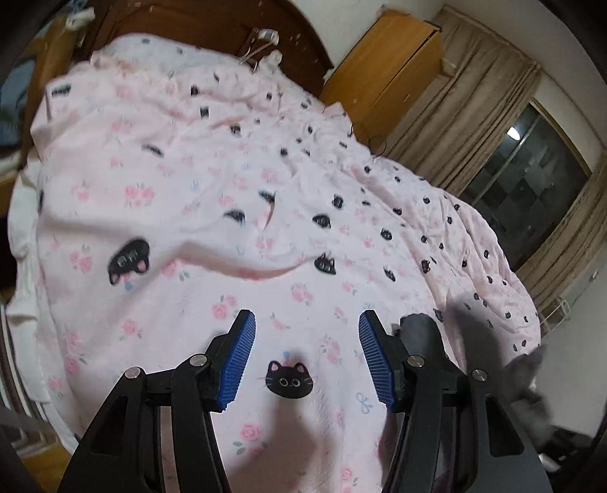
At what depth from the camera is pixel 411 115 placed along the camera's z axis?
165.0cm

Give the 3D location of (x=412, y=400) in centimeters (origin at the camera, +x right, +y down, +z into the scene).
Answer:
(3.3, 4.4, 5.6)

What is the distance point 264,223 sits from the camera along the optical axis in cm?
24.3

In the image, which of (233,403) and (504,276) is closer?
(233,403)

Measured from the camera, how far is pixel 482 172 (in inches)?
59.27

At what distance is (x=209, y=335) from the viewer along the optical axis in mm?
125

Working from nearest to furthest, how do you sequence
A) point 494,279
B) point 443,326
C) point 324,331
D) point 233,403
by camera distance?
1. point 233,403
2. point 324,331
3. point 443,326
4. point 494,279

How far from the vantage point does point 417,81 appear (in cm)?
128.3

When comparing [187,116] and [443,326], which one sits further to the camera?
[443,326]

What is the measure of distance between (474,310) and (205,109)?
0.818m

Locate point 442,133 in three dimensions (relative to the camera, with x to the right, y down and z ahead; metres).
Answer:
(1.186, -1.057, 1.531)

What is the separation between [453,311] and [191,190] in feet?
1.660

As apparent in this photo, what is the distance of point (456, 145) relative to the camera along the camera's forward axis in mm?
1497

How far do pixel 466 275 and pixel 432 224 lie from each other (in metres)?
0.222

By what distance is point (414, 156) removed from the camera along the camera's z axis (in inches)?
68.75

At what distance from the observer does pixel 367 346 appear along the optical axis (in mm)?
99

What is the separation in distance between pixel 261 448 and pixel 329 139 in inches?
30.73

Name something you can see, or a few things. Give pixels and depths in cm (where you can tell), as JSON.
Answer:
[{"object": "bare bedspread", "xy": [189, 227], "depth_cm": 16.4}, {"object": "dark wooden headboard", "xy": [213, 34]}, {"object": "orange wooden wardrobe", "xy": [386, 72], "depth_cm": 111.2}, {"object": "dark window", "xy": [531, 182]}, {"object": "garment", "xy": [420, 335], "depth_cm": 21.0}]
